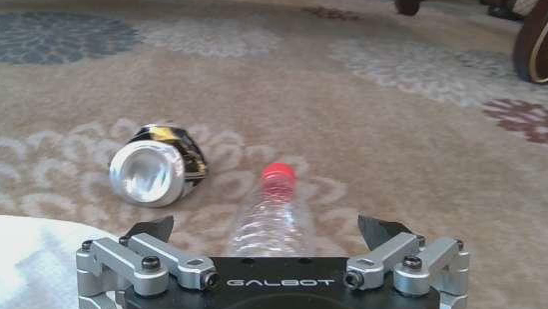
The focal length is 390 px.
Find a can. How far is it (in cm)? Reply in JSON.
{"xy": [154, 171], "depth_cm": 34.7}
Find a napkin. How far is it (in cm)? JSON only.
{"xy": [4, 281], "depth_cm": 24.1}
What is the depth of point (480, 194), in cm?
43.2
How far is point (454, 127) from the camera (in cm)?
58.6
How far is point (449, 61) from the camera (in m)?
0.920
